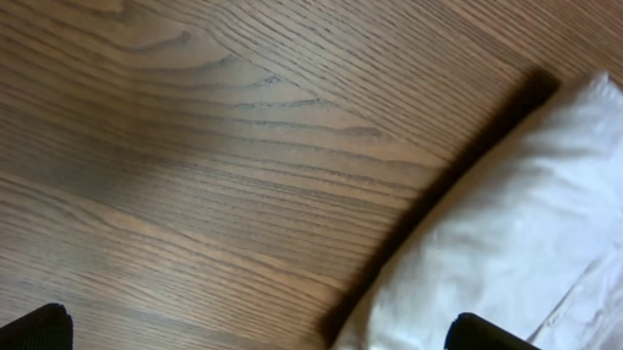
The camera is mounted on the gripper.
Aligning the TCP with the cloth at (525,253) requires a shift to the right.
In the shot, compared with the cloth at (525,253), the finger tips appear lower.
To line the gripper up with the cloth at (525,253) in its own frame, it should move 202 millimeters to the right and 106 millimeters down.
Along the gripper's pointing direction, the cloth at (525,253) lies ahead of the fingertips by 178 millimeters.
